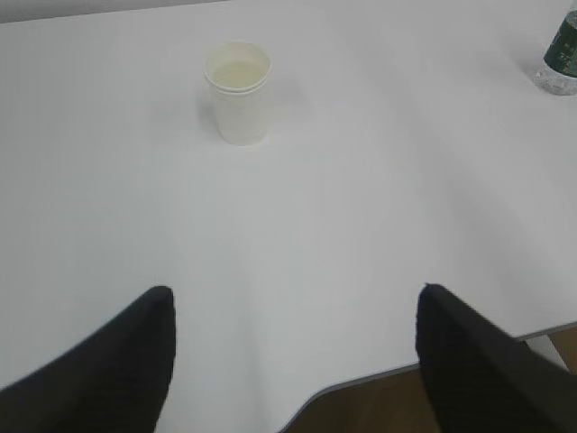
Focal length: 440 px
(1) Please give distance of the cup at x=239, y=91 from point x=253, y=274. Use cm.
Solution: 17.0 cm
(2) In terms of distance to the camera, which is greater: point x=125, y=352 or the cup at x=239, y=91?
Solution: The cup at x=239, y=91
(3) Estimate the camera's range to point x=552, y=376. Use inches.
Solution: 2.9 in
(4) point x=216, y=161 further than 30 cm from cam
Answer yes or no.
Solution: Yes
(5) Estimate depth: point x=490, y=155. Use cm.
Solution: 47.9 cm
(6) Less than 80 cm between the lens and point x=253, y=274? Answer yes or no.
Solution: Yes
